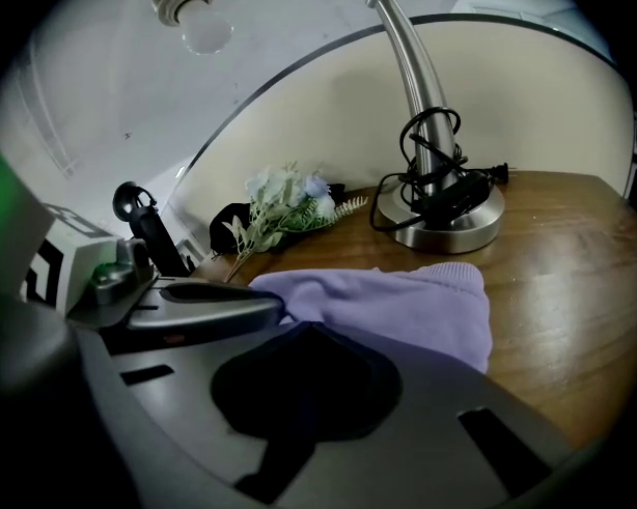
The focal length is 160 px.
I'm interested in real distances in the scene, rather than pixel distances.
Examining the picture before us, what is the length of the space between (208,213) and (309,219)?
23.03 inches

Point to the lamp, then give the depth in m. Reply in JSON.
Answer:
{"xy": [451, 231], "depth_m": 0.111}

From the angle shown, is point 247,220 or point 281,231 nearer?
point 281,231

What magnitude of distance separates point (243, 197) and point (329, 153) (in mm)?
296

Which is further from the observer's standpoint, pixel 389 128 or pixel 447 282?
pixel 389 128

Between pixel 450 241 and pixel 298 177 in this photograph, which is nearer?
pixel 450 241

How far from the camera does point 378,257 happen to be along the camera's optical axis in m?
0.160

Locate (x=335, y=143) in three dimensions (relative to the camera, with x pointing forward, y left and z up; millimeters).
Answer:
(245, -32, 200)

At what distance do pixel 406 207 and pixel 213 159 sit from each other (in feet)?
1.647

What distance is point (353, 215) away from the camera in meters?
0.236

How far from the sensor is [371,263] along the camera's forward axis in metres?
0.158

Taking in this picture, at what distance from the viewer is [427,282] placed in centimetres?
10.3

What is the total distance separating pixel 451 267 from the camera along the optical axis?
99mm

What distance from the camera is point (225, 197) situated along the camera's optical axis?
45.1cm

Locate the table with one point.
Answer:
(574, 300)

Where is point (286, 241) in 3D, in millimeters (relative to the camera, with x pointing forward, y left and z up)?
(246, 51, 22)

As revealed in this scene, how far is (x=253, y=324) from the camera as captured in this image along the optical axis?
0.310 feet

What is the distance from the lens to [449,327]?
7.9 centimetres

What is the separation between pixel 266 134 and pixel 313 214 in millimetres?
229
